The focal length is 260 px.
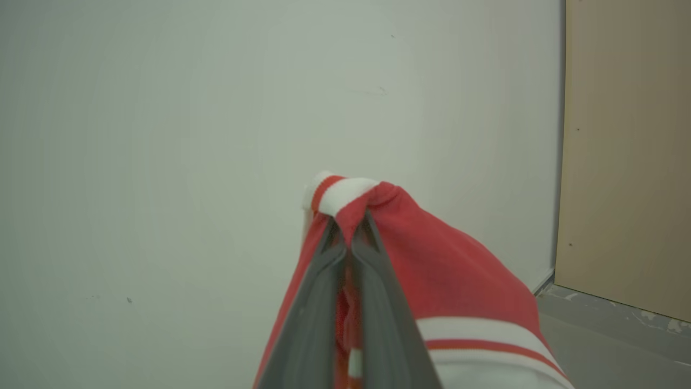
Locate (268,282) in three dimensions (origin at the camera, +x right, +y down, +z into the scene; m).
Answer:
(-0.130, 0.125, 0.427)

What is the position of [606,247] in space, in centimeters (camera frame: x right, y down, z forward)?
(104.3, 16.6, 101.5)

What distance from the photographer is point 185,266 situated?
1.164ft

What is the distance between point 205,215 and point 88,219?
12.9cm

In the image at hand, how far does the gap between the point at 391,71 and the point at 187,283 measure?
1.724ft

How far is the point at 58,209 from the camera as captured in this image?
0.909ft

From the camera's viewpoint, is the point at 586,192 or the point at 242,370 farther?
the point at 586,192

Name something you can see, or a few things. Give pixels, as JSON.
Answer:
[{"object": "garment", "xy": [448, 270]}]

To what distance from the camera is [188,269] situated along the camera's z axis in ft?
1.172

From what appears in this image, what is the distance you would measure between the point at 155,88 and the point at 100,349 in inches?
13.14

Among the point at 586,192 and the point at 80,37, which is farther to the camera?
the point at 586,192

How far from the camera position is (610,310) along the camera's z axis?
1.037 m

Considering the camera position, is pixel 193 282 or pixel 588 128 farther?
pixel 588 128

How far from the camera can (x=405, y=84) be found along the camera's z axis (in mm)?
558

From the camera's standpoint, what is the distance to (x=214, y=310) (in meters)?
0.379

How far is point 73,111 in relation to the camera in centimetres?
28.0

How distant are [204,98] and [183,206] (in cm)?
15.2

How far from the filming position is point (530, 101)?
90.0cm
